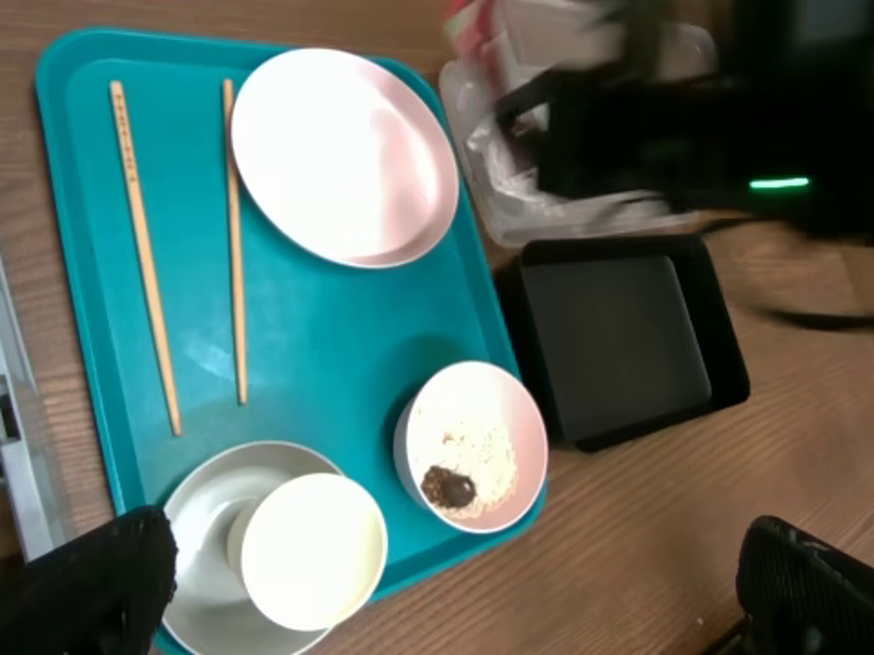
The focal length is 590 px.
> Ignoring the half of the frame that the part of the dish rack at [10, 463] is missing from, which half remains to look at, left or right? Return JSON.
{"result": "left"}
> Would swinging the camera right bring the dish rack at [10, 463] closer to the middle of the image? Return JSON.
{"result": "no"}
